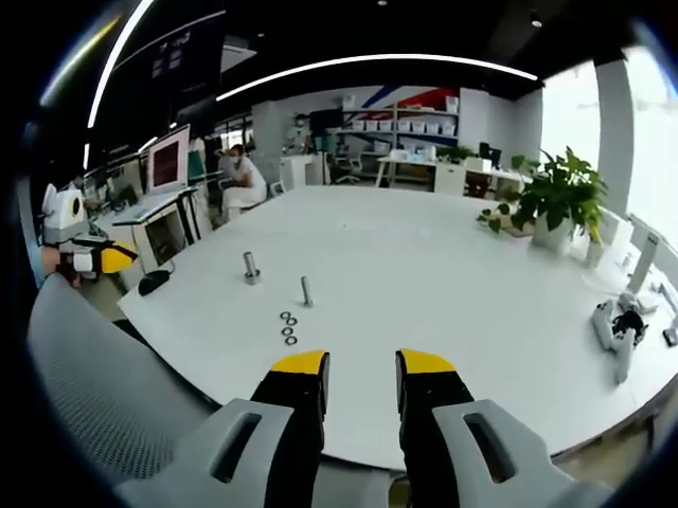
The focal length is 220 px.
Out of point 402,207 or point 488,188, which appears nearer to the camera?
point 402,207

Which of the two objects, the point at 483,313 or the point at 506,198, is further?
the point at 506,198

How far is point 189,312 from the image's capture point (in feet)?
1.140

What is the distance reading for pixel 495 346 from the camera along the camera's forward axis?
0.278 metres

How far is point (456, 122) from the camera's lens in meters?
4.295

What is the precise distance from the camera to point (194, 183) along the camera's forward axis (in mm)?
1543

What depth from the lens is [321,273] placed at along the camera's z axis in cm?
47.6

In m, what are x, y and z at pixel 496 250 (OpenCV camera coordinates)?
(0.403, -0.004, 0.549)

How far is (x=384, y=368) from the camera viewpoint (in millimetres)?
270

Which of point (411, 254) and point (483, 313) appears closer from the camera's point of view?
point (483, 313)

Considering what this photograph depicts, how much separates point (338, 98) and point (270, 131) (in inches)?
84.50

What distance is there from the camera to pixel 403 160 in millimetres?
2924

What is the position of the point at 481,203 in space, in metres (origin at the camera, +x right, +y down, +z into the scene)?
(0.623, -0.237, 0.960)

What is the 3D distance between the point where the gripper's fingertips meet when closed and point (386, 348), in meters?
0.195

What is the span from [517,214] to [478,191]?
134.07 inches

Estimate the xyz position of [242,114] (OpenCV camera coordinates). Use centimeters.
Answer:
(-338.3, -410.2, 513.7)

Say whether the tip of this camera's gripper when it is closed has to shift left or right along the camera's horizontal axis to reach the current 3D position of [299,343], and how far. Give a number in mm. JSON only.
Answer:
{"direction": "left", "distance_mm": 95}

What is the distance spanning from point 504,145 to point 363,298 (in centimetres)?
572.6

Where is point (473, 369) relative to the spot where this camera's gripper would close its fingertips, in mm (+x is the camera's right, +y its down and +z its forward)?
(154, 111, 122)

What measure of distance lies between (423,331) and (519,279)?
0.304m

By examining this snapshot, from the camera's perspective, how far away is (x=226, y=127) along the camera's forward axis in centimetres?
522.1

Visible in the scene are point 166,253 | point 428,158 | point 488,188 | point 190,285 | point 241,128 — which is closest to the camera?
point 190,285

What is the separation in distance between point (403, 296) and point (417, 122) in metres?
5.450

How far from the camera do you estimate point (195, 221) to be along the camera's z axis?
1663 millimetres

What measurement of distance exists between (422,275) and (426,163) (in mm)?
2786

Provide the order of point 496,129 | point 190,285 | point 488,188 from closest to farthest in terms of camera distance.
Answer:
point 190,285
point 488,188
point 496,129

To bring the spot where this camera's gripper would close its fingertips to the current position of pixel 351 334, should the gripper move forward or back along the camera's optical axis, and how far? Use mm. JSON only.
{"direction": "forward", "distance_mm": 198}
